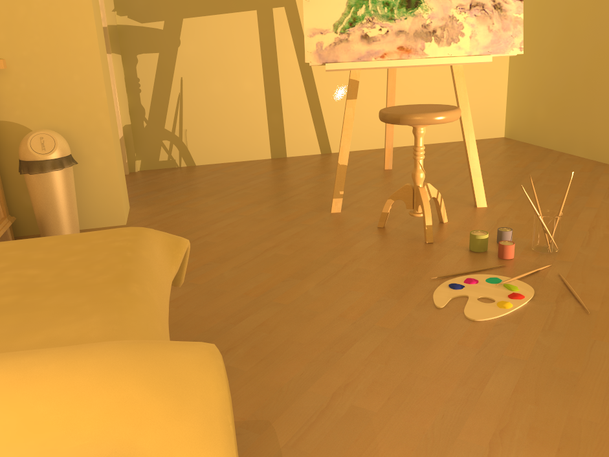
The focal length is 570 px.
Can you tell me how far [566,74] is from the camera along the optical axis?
4.01 metres

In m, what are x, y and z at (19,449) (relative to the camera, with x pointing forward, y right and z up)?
(0.64, -0.32, -0.25)

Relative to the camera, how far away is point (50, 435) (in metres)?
0.65

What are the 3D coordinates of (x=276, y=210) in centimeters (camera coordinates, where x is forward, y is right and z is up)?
(307, -15, 10)

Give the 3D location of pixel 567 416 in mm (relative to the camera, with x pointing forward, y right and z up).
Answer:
(1322, 606, -433)

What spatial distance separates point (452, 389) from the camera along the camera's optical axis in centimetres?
144

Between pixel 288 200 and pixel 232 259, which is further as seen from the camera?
pixel 288 200

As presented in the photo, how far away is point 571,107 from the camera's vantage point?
400cm

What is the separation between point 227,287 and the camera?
212cm

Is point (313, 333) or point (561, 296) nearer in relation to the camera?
point (313, 333)

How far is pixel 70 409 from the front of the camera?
0.67m

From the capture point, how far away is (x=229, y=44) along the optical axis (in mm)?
4136

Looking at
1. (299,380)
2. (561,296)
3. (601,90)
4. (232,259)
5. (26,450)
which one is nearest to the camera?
(26,450)

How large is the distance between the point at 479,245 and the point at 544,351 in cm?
78

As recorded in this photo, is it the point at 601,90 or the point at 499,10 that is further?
the point at 601,90

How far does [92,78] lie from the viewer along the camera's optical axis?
107 inches

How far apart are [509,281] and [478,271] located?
143 millimetres

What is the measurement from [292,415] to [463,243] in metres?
1.34

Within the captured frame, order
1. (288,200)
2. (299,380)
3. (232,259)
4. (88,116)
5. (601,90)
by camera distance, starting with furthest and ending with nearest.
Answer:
(601,90) > (288,200) > (88,116) > (232,259) > (299,380)

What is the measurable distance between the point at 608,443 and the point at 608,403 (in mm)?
153

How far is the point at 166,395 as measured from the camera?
0.71 metres

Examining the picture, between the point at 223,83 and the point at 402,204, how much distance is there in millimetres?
1849

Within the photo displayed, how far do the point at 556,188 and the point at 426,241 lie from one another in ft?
3.93
